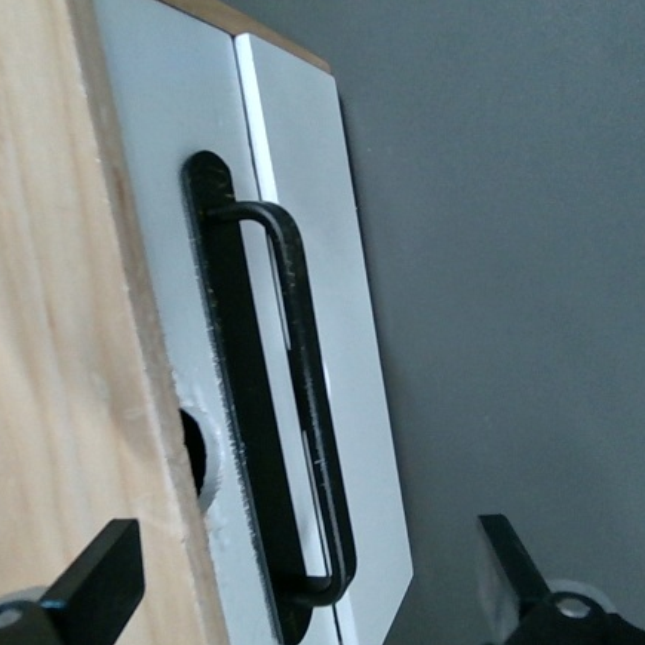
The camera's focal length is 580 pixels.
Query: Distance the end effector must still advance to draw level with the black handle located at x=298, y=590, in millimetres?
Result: 71
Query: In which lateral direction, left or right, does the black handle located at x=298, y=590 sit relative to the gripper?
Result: left
